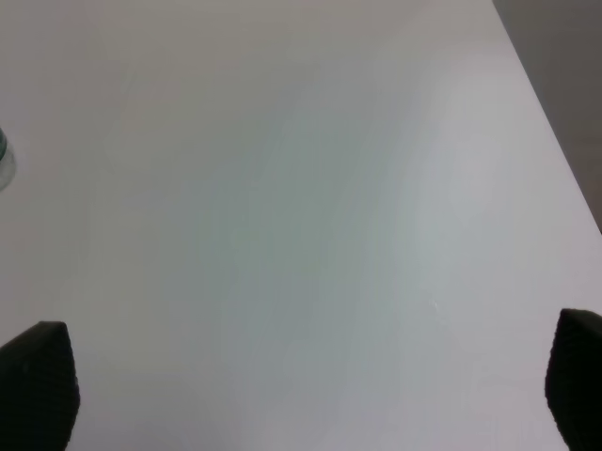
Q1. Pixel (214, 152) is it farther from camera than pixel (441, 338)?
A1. yes

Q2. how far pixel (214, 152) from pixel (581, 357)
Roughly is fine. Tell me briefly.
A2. About 385 mm, straight-line.

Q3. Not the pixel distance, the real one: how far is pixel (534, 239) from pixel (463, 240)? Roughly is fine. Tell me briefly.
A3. Somewhere around 56 mm.

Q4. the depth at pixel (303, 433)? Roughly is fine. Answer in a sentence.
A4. It's about 336 mm away.

